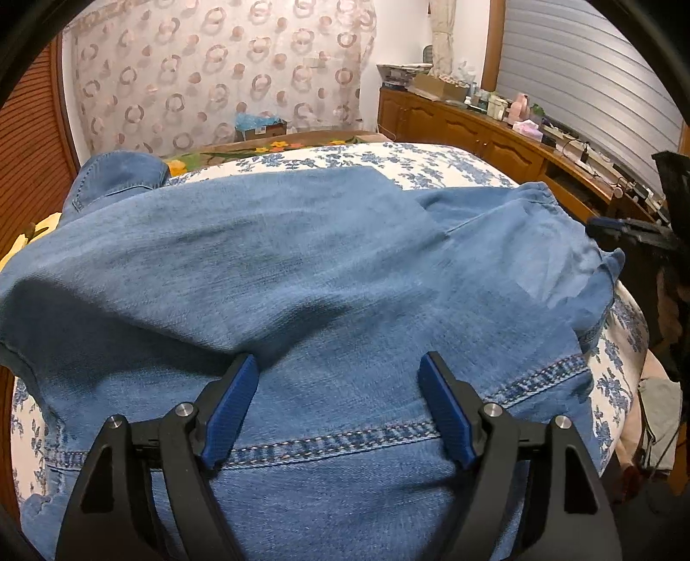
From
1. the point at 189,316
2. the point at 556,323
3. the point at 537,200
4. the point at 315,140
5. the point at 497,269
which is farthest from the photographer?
the point at 315,140

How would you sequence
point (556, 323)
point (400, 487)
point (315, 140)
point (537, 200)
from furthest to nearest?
1. point (315, 140)
2. point (537, 200)
3. point (556, 323)
4. point (400, 487)

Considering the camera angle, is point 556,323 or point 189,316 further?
point 556,323

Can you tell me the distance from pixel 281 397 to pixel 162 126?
2105 mm

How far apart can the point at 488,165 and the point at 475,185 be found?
5.29 inches

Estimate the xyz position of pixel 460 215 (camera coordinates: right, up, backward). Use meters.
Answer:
(0.106, 0.067, -0.209)

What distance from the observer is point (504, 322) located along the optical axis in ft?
0.390

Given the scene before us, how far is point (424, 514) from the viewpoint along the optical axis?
2.43 inches

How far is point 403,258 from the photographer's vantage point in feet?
0.457

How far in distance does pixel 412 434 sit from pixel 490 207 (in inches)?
9.47

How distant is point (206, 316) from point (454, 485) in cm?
11.0

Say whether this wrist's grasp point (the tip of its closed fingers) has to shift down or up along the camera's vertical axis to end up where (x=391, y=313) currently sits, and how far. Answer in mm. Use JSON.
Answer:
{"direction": "up", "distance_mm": 25}

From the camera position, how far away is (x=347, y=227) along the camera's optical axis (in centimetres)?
14.2

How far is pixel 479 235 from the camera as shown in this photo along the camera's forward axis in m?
0.186

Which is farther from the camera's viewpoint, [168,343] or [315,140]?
[315,140]

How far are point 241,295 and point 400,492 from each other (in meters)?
0.095

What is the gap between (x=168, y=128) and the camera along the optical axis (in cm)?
134.1

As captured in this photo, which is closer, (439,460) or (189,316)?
(439,460)

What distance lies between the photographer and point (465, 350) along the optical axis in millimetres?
111

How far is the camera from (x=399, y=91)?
1627 millimetres

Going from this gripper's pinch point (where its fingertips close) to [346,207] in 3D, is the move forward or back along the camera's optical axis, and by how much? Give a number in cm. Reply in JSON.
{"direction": "forward", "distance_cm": 2.2}

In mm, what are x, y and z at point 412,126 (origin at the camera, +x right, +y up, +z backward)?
(561, 1243, -1668)

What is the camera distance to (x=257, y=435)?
0.269 ft

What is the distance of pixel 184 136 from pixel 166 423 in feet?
6.859

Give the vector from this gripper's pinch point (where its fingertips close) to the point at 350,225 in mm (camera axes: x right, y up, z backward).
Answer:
(7, 71, -13)

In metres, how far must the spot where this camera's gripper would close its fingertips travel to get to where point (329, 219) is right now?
0.075

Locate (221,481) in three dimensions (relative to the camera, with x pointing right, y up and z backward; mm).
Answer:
(-37, -61, -64)
